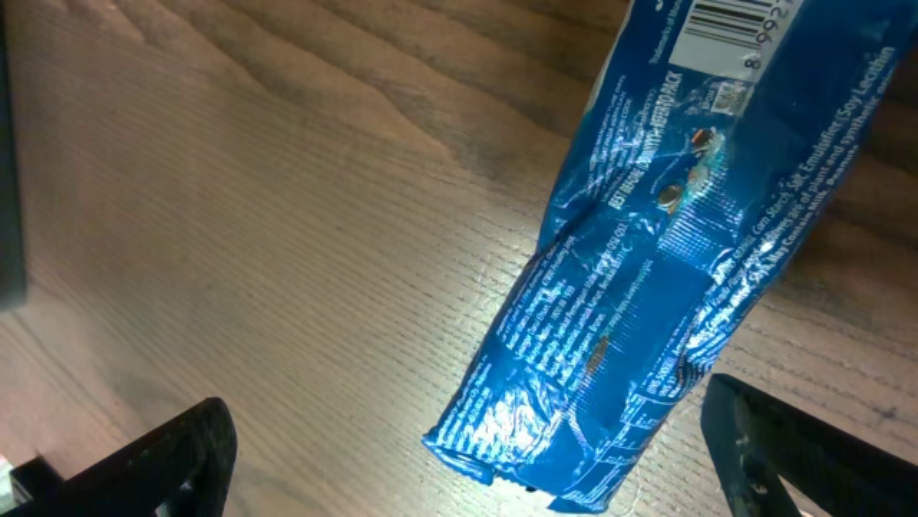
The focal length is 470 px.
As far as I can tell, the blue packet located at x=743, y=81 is 8.4 centimeters from the camera.
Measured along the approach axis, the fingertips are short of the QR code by 1.9 centimeters.
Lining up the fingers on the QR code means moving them 5.1 centimeters right and 6.1 centimeters up.
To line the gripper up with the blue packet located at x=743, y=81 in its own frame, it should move 5.3 centimeters right and 6.5 centimeters up.
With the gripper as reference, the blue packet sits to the right.
